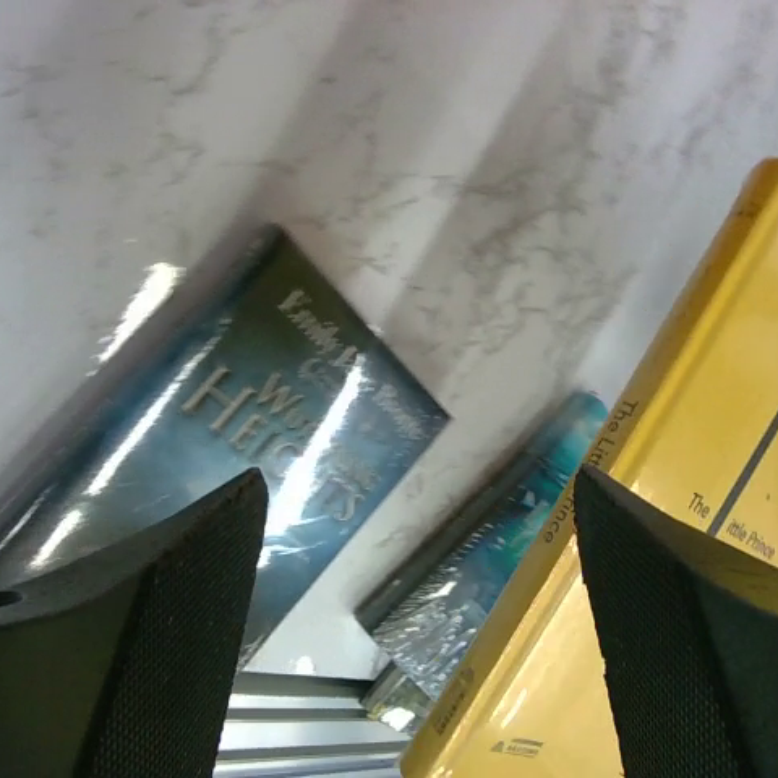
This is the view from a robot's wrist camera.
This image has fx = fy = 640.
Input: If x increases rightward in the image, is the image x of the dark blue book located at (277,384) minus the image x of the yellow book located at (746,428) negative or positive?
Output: Negative
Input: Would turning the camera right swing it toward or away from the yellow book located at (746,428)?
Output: Toward
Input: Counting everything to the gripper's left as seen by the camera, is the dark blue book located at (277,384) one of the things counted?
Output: Yes
